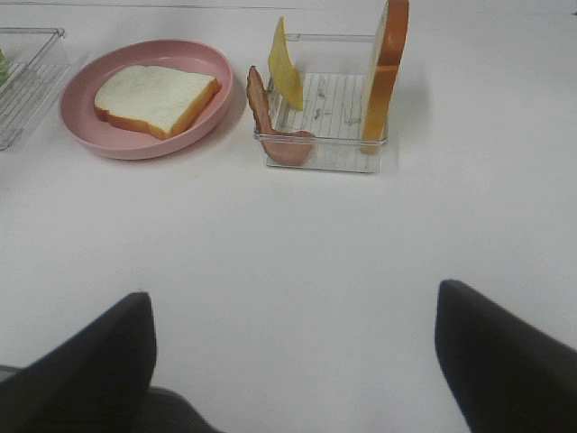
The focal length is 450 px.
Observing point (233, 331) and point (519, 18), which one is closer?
point (233, 331)

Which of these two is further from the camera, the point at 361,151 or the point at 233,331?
the point at 361,151

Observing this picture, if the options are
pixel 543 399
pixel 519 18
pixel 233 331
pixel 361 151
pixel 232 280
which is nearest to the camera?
pixel 543 399

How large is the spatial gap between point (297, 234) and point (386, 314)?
0.110 metres

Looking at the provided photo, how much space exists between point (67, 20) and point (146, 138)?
0.342m

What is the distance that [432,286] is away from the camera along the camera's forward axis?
386mm

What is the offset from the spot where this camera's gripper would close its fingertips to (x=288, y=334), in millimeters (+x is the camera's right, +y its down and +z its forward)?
(-1, 78, 246)

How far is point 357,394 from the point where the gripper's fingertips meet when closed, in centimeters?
24.7

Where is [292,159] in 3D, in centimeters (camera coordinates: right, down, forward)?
(0.4, -4.2, 47.1)

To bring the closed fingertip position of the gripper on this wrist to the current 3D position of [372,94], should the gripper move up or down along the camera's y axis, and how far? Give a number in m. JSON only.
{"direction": "up", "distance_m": 0.131}

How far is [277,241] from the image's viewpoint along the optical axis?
42.5 centimetres

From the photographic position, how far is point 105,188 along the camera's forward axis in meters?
0.483

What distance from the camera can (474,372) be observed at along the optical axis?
0.329 feet

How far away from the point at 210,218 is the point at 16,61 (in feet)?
1.403

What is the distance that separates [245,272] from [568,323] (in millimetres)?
265

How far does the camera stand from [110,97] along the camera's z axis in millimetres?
535

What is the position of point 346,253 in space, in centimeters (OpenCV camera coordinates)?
(5.3, 4.9, 41.2)

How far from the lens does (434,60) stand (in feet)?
1.934

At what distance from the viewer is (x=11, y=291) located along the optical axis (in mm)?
410

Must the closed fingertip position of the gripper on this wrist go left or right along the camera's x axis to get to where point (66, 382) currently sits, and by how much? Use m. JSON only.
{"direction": "left", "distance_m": 0.038}

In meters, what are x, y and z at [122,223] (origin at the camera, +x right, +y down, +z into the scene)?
(-0.166, 0.024, 0.451)

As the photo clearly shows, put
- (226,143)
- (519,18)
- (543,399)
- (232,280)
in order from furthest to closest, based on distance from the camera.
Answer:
(519,18) > (226,143) > (232,280) > (543,399)

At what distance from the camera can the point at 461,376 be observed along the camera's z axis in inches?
4.21

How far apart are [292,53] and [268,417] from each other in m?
0.425

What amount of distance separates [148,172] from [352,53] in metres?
0.287

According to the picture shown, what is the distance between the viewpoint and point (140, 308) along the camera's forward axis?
10.8 centimetres

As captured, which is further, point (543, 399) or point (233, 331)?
point (233, 331)
